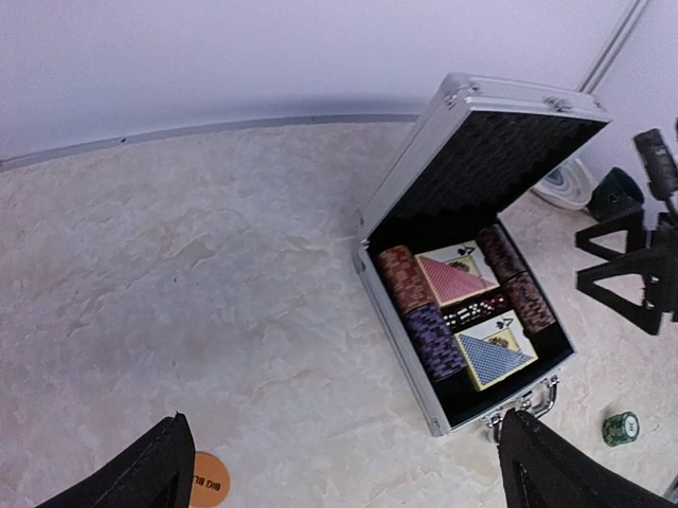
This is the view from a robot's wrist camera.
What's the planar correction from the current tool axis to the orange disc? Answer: left 11 cm; down 20 cm
